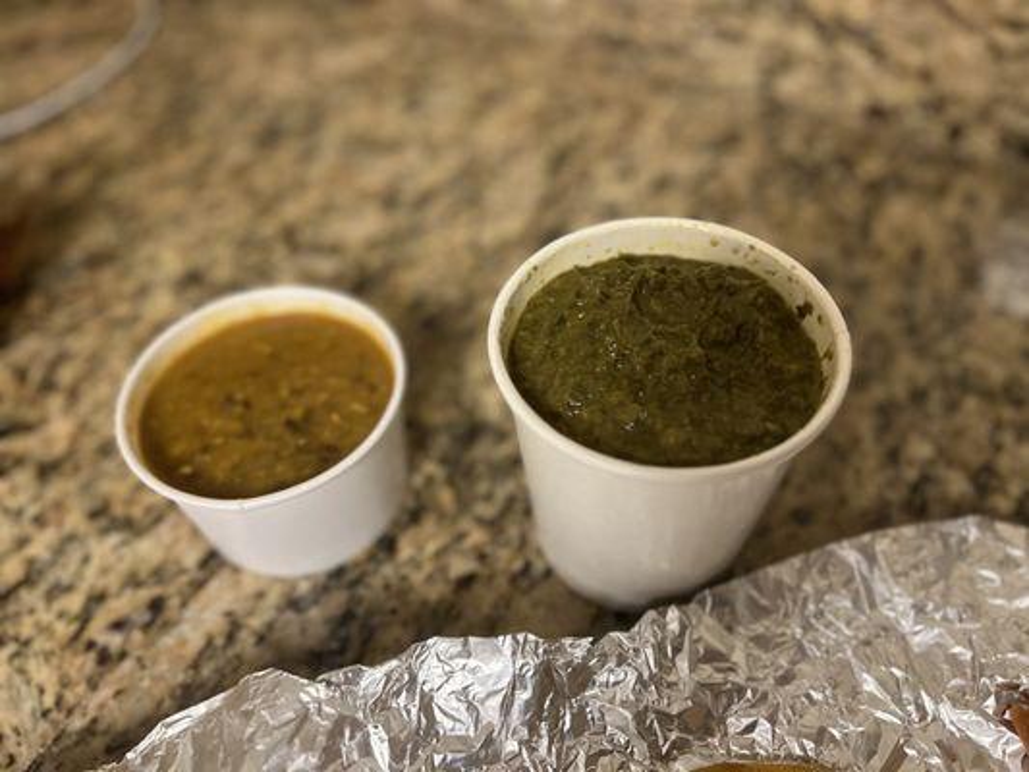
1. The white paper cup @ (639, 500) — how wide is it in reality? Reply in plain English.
It measures about 109 mm.
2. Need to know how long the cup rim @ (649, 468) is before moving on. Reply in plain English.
I'd put the cup rim @ (649, 468) at 94 mm.
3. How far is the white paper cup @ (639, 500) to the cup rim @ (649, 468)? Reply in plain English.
About 16 mm, straight-line.
